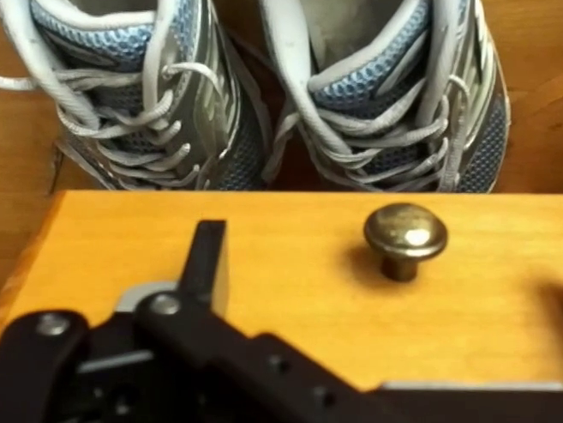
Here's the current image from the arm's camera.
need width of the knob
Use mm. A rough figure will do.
19
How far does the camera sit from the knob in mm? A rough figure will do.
163
